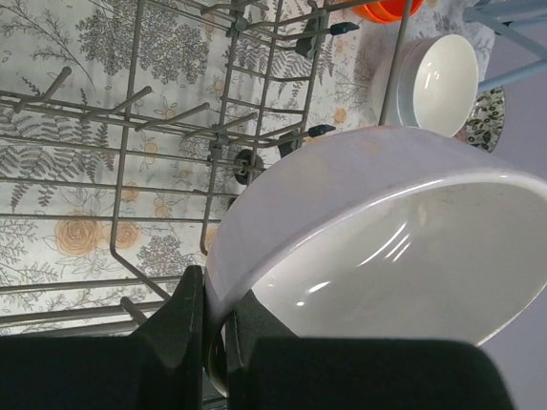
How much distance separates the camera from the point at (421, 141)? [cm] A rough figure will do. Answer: 11 cm.
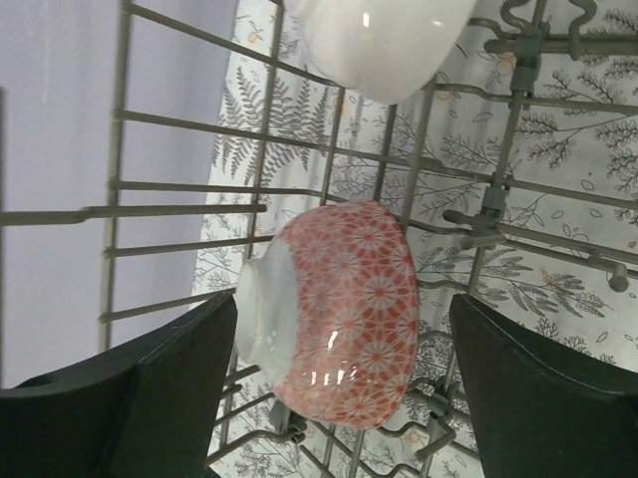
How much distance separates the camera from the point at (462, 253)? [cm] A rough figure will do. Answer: 25 cm.
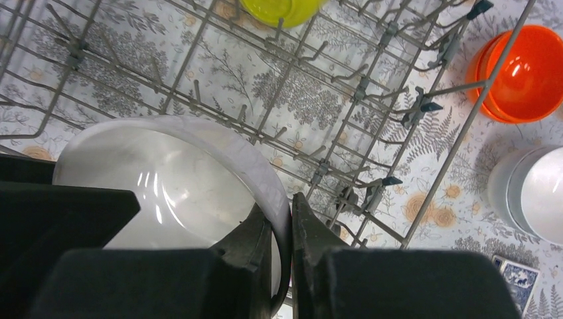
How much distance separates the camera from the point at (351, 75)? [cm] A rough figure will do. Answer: 36 cm.
